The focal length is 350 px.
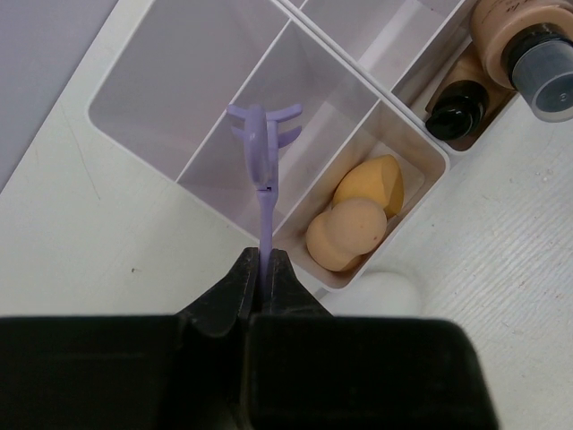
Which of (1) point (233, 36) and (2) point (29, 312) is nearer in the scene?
(1) point (233, 36)

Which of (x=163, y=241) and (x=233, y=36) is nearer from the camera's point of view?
(x=233, y=36)

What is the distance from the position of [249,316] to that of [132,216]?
0.869 ft

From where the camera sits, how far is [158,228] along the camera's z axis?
1.001ft

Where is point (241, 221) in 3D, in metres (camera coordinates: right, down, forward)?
(-0.020, 0.002, 0.185)

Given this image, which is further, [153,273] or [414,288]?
[153,273]

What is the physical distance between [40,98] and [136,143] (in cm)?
23.0

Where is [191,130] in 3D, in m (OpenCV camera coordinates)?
(-0.055, -0.054, 0.217)

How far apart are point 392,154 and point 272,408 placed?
0.238 meters

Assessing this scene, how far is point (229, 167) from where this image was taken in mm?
191

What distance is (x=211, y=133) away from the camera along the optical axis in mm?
167

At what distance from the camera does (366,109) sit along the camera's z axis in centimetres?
19.9

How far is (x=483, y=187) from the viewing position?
0.779ft

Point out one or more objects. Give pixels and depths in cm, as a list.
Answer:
- white organizer box [170,81]: 18.2 cm

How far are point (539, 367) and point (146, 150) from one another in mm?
278

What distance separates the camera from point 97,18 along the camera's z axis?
0.315m

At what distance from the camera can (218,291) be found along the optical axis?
0.096m

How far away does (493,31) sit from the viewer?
0.497 ft
